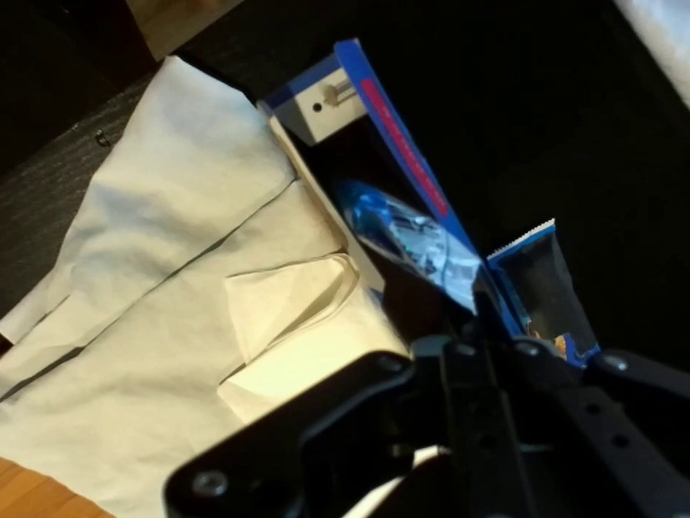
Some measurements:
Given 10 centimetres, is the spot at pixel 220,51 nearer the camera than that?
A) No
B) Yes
A
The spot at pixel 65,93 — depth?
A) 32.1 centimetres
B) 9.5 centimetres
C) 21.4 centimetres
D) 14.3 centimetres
A
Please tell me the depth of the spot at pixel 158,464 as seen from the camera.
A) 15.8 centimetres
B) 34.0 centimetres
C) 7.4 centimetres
B
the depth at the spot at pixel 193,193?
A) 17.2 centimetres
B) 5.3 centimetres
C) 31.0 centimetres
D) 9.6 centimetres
C
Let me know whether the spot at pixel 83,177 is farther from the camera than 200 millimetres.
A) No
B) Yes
B
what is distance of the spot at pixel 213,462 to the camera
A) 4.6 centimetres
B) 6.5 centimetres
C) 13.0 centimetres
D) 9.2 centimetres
D
